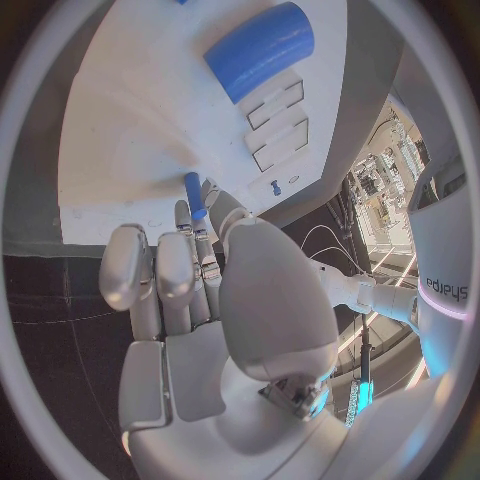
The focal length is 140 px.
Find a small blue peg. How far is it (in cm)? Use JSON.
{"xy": [194, 195], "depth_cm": 12.6}
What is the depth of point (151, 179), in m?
0.125
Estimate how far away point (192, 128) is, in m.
0.099
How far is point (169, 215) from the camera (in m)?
0.199
